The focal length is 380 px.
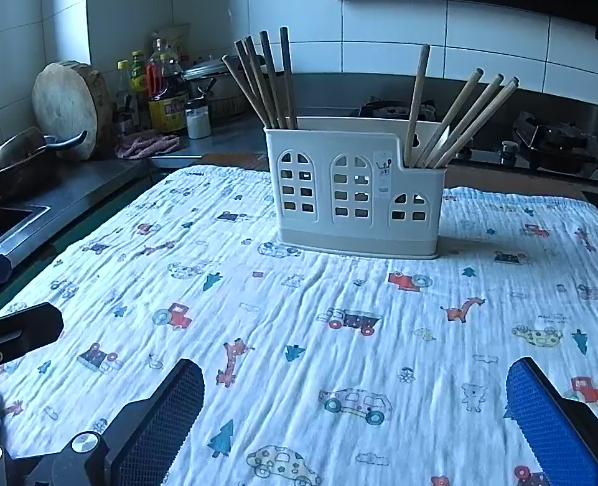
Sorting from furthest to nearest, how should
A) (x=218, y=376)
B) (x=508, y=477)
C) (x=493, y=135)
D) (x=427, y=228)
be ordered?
1. (x=493, y=135)
2. (x=427, y=228)
3. (x=218, y=376)
4. (x=508, y=477)

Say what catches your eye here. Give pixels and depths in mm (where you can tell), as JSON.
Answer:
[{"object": "pan", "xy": [17, 159]}, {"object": "stove", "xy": [539, 143], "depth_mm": 788}]

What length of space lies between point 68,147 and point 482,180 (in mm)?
940

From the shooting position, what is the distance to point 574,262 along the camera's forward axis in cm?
38.3

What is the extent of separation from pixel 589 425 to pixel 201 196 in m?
0.61

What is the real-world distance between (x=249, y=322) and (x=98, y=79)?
834 mm

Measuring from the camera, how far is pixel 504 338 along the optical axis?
0.968ft

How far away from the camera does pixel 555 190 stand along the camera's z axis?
57.3 cm

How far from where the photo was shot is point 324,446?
23.2 centimetres

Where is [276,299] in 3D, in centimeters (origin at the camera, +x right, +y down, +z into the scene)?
(-2.2, 5.5, 37.4)

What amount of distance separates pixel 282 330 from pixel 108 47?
1.12 metres

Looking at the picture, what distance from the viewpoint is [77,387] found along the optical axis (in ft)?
0.94

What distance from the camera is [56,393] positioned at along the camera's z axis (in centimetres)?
27.9

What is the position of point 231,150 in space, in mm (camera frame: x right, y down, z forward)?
(-161, -214, 871)

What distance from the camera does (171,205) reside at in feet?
1.97

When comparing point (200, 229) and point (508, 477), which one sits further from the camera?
point (200, 229)

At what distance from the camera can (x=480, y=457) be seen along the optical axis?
0.21 metres

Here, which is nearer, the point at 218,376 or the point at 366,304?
the point at 218,376
